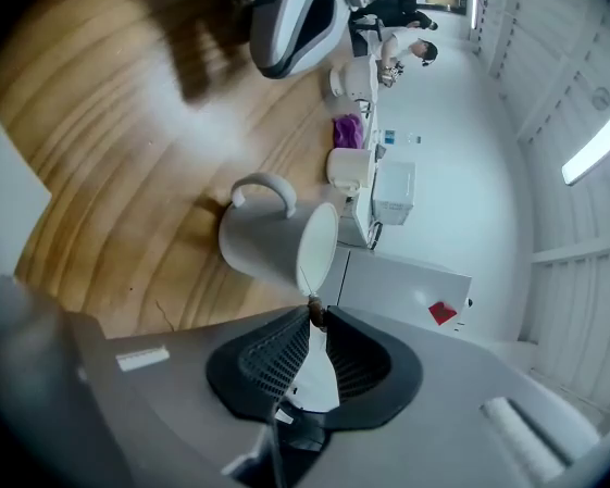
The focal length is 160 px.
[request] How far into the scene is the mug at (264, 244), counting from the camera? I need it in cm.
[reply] About 11.7 centimetres.
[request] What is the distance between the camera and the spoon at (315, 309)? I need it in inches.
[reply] Approximately 4.2 inches.
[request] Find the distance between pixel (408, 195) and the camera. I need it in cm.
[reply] Around 80.4 centimetres.
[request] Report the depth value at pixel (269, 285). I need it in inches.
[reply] Around 9.6 inches.
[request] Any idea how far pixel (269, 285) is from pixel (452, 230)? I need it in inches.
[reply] ~65.4 inches
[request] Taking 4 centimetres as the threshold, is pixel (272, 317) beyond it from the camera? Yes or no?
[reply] Yes
